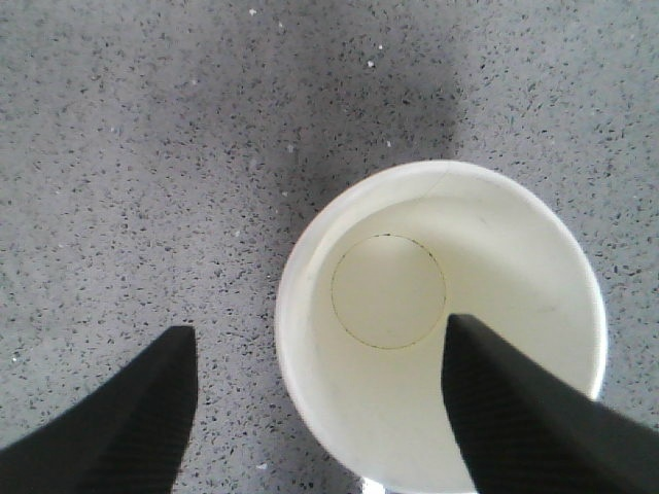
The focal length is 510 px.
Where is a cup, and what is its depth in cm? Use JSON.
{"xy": [428, 241], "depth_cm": 23.4}
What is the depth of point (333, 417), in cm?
15.0
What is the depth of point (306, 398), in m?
0.145
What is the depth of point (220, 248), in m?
0.267
